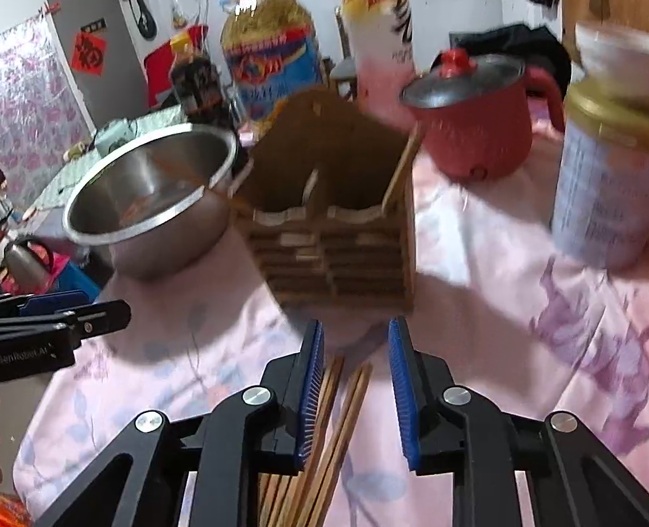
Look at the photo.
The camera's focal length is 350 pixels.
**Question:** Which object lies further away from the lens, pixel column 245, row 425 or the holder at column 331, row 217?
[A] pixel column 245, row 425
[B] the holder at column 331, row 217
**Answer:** B

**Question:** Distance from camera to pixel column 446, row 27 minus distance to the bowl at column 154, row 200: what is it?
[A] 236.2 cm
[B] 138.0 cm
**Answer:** B

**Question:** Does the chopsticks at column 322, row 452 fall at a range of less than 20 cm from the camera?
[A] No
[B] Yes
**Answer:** A

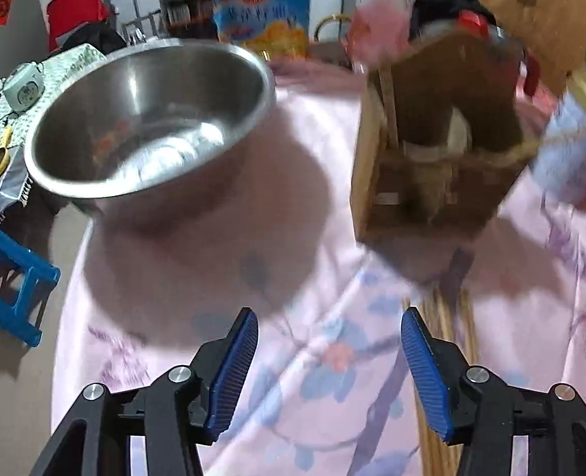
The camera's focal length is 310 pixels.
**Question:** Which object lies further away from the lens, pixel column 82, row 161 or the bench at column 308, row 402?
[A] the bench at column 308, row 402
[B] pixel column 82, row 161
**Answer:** B

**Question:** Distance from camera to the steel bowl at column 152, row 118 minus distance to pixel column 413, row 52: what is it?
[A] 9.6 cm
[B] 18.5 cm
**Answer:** B

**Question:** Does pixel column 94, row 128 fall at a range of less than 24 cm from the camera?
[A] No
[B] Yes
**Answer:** A

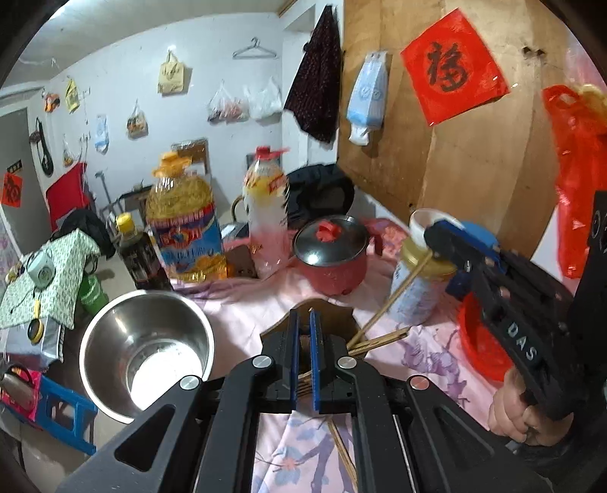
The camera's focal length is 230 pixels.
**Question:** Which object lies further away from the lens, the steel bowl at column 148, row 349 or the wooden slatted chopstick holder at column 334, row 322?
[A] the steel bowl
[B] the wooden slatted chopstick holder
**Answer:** A

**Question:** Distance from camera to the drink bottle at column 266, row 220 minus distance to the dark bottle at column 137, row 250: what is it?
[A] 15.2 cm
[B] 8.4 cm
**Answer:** A

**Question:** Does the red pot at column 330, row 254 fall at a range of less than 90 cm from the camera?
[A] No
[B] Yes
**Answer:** B

